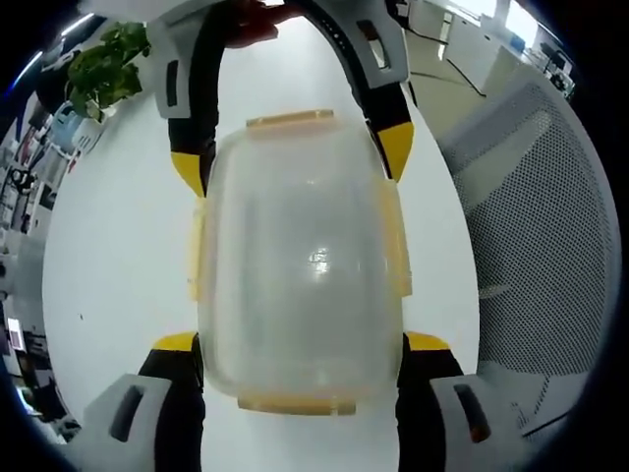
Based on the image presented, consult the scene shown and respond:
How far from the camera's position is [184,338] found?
8.2 centimetres

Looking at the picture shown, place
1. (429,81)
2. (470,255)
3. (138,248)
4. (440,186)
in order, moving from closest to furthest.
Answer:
(470,255) < (440,186) < (138,248) < (429,81)

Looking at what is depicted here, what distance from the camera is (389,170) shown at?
0.113m

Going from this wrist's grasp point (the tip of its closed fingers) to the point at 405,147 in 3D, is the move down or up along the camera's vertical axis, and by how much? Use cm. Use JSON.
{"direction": "up", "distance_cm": 10.1}

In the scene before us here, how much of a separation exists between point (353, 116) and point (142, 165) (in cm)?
32.2

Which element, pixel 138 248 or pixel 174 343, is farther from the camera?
pixel 138 248

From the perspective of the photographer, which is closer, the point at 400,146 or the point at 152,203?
the point at 400,146

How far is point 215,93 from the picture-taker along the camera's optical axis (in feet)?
0.287

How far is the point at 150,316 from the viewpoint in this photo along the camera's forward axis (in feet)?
0.569

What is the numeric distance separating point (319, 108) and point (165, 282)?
269 millimetres

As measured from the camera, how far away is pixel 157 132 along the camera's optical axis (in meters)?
0.258

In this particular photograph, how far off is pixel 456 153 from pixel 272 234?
218 millimetres

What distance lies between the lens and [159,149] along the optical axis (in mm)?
241

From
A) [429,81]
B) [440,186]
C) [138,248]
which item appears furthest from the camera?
[429,81]

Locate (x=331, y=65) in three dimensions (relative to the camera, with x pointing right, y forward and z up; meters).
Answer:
(0.035, 0.251, 0.281)

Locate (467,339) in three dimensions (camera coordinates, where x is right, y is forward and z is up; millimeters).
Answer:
(147, 136, -95)

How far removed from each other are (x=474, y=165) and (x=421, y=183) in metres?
0.075

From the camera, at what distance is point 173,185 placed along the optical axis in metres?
0.215

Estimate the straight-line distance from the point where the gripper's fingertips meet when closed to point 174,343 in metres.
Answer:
0.080

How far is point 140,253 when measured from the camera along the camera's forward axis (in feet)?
0.643

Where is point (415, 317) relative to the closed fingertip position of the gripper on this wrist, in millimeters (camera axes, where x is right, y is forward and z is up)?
(91, 26, -16)

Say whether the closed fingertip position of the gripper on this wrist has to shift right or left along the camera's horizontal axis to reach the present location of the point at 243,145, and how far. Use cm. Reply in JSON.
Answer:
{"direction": "left", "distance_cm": 4.9}

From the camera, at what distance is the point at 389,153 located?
0.341 feet

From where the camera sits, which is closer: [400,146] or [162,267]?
[400,146]

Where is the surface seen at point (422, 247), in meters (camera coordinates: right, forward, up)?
(0.098, 0.165, -0.008)

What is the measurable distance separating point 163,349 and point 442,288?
0.667 ft

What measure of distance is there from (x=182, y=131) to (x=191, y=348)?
113mm
